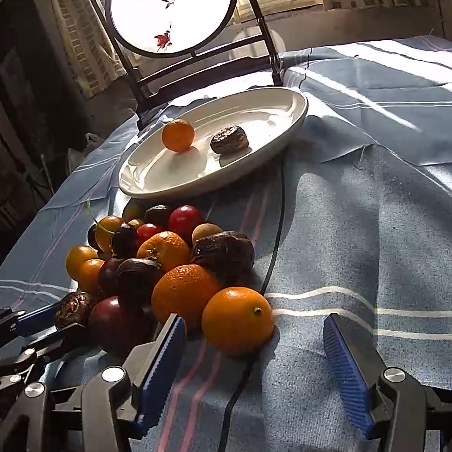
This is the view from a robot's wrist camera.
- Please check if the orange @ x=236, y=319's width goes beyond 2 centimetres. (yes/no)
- Yes.
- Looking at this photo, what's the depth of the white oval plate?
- 36.3 centimetres or so.
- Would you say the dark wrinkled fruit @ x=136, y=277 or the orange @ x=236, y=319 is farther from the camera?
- The dark wrinkled fruit, I'd say.
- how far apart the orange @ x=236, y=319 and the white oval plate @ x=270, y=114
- Straight line: 31.5 centimetres.
